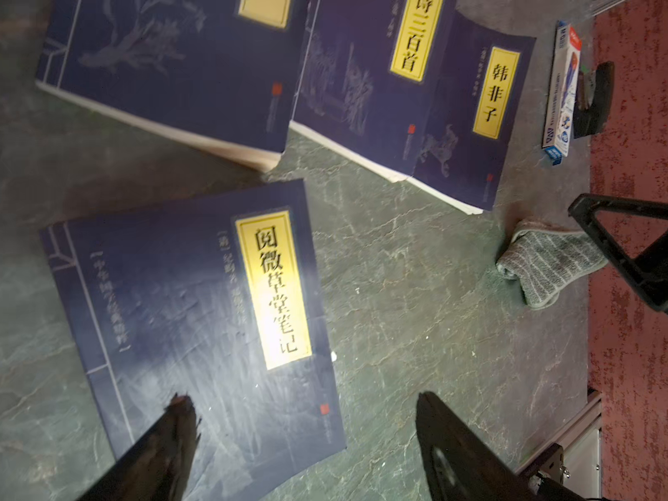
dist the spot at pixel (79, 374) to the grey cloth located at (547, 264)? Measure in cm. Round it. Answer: 48 centimetres.
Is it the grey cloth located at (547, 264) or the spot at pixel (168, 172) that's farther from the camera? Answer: The grey cloth located at (547, 264).
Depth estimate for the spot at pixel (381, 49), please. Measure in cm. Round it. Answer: 25 centimetres.
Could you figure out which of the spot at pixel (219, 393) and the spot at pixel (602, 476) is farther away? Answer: The spot at pixel (602, 476).
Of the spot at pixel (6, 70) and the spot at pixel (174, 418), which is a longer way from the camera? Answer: The spot at pixel (6, 70).
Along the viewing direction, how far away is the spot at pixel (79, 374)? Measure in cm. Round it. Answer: 15 centimetres.
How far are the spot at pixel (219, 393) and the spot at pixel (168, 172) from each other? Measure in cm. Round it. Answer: 13 centimetres.
